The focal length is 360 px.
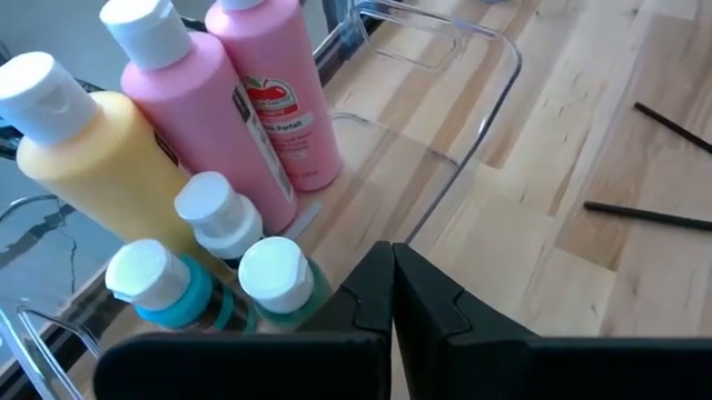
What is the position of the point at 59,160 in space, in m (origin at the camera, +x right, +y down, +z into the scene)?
(-0.118, -0.017, 0.140)

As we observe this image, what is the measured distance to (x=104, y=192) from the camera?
151 millimetres

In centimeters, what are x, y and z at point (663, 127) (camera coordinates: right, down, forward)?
(24.1, -6.0, 28.1)

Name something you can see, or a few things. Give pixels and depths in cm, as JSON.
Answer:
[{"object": "yellow bottle", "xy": [95, 167], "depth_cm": 14.3}]

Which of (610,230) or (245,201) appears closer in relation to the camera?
(245,201)

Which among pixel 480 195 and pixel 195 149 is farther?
pixel 480 195

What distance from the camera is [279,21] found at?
0.185 meters

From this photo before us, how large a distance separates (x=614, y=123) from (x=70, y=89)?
0.354m

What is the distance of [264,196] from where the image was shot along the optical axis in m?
0.236

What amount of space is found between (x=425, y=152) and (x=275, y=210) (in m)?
0.132

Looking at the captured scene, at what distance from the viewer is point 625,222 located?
0.800ft

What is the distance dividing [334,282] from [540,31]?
12.90 inches

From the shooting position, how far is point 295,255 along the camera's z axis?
15.1cm

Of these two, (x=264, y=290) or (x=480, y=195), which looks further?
(x=480, y=195)

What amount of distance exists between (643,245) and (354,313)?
253 millimetres

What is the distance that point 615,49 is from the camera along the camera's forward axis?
336 millimetres

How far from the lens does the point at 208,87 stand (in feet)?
0.546

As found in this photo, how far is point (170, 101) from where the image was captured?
0.160 metres
